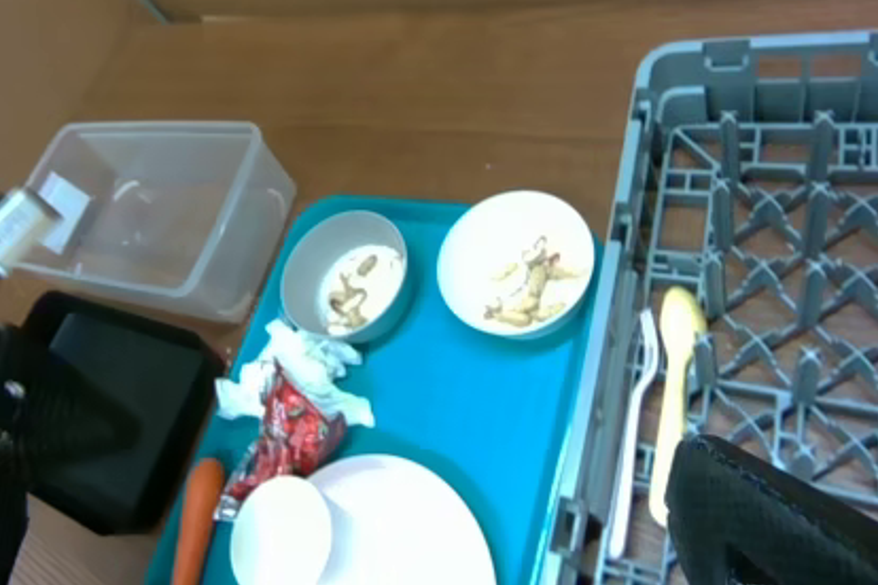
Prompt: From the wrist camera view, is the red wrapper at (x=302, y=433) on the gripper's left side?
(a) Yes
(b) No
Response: (a) Yes

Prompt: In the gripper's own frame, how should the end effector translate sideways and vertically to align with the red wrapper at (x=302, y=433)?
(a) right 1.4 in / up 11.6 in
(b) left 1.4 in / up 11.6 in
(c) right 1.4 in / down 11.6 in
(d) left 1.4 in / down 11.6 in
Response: (d) left 1.4 in / down 11.6 in

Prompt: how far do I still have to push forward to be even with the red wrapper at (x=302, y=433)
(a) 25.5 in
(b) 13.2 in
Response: (b) 13.2 in

